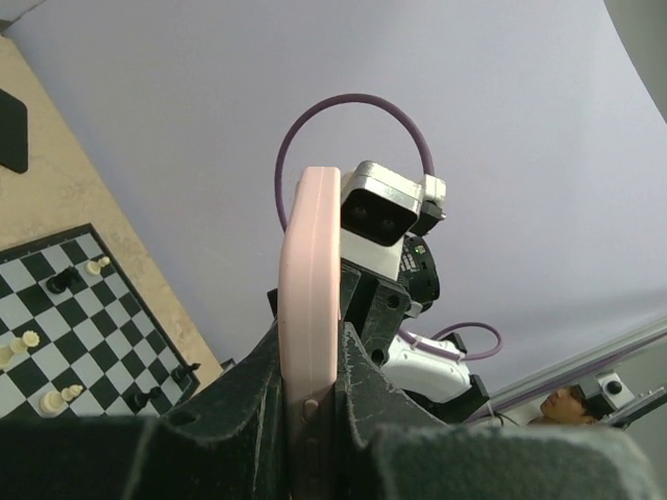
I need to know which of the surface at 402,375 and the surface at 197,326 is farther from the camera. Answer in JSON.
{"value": "surface at 197,326"}

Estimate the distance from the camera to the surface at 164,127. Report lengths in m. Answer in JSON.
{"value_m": 0.823}

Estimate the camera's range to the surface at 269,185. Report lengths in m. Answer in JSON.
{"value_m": 0.829}

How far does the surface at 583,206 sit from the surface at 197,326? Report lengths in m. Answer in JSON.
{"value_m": 0.756}

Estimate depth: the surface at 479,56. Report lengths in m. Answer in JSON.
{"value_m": 0.757}

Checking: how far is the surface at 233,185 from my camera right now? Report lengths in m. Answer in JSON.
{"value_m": 0.833}

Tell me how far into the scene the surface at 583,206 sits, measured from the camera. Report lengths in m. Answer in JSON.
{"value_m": 0.779}

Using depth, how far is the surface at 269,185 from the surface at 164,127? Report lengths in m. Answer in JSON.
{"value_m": 0.220}

